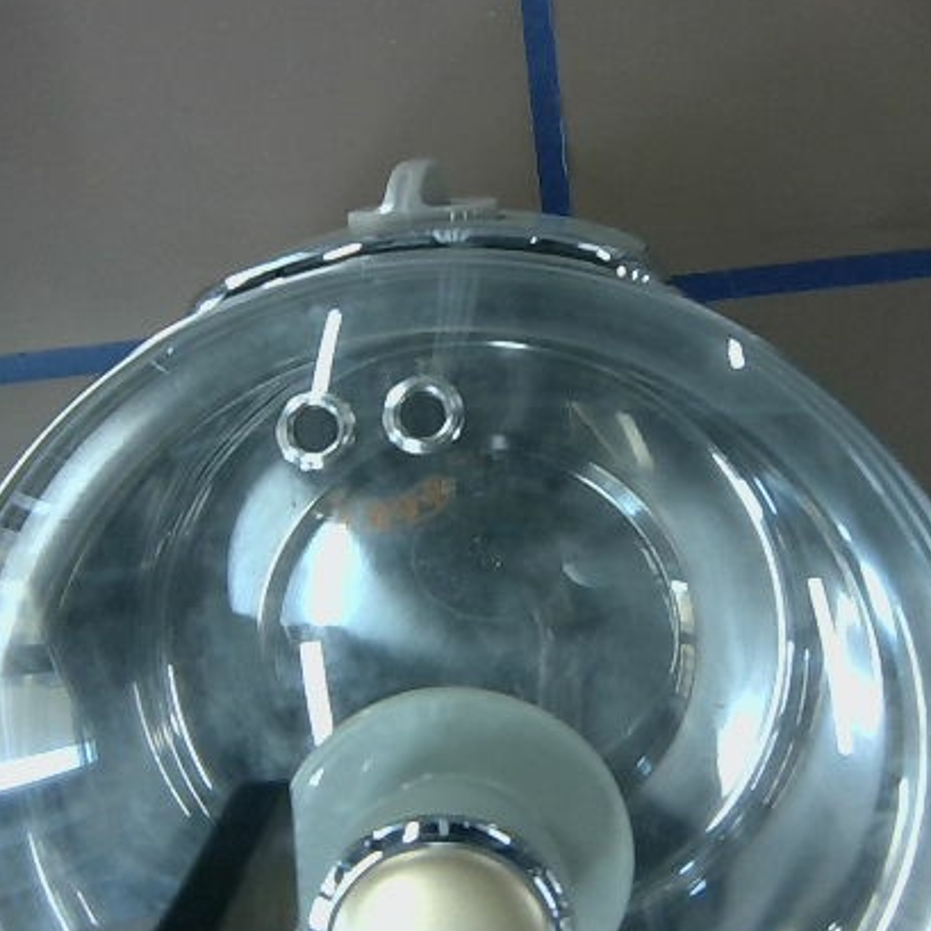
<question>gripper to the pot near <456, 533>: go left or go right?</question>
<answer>Left</answer>
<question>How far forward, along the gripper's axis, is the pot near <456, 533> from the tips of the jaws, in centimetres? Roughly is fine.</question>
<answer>12 centimetres</answer>
